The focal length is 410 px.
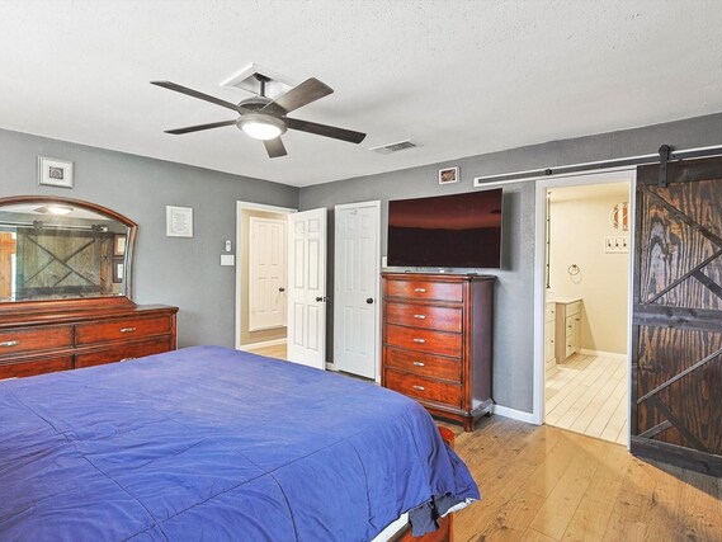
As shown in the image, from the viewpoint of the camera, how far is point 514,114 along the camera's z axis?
2790mm

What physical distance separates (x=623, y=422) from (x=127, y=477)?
3.83 metres

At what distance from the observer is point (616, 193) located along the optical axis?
18.0ft

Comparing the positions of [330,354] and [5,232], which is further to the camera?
[330,354]

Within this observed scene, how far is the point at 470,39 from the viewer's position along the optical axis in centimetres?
188

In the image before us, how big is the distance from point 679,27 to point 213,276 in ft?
14.1

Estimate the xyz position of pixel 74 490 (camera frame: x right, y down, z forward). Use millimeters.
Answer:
(-730, 559, 1035)

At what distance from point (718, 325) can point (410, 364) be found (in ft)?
7.26

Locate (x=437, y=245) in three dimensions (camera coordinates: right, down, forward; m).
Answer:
(0.75, -0.25, 3.97)

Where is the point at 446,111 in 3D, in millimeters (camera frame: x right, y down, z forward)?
(577, -1083, 2741)

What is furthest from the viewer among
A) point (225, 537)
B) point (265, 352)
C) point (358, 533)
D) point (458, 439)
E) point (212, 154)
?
point (265, 352)

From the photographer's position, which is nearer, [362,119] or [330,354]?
[362,119]

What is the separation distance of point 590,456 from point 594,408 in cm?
109

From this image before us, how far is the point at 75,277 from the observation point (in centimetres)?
361

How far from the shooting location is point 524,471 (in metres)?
2.71

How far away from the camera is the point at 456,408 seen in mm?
3397

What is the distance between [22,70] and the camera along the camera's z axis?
2.23 meters

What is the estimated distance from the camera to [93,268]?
12.2 ft

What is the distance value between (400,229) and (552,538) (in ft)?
9.55

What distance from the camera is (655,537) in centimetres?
204

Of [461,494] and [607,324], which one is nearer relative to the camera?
[461,494]

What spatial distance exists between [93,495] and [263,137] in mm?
1823

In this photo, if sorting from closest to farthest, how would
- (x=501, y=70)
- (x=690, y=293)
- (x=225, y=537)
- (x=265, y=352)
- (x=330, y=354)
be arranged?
1. (x=225, y=537)
2. (x=501, y=70)
3. (x=690, y=293)
4. (x=330, y=354)
5. (x=265, y=352)
